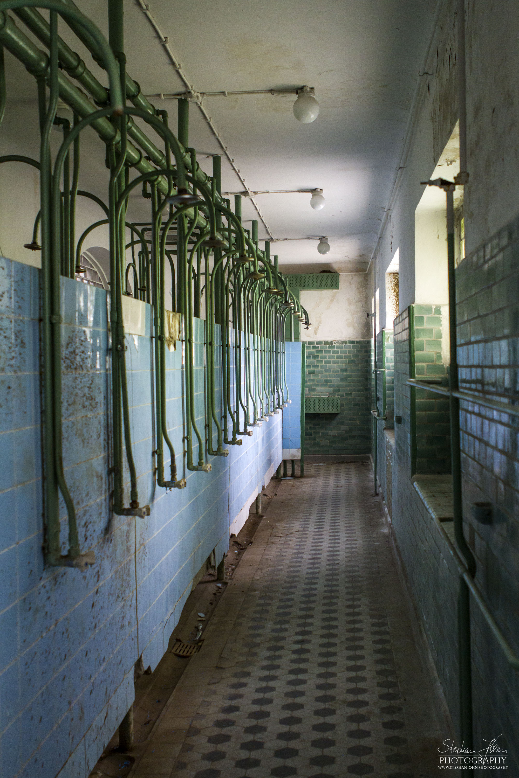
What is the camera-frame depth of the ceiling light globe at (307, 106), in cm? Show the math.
Opposite edges: (305, 86), (305, 123)
Real size parallel to the image plane: about 22.8 cm
Apparent size = 123 - 86 = 37 px
Focal length: about 570 px
Depth = focal length * real size / apparent size = 570 * 22.8 / 37 = 351.2 cm
